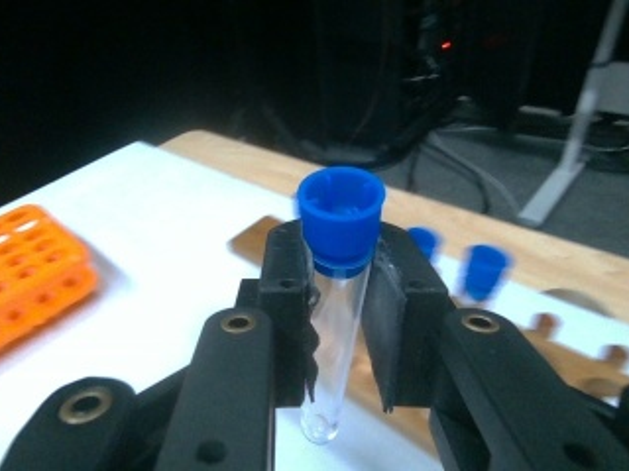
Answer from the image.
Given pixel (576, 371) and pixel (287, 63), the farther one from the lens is pixel (287, 63).
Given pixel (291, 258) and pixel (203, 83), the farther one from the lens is pixel (203, 83).
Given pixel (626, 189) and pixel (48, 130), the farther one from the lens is pixel (626, 189).
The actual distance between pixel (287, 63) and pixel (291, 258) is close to 61.9 inches.
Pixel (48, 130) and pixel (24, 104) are 3.0 inches apart.
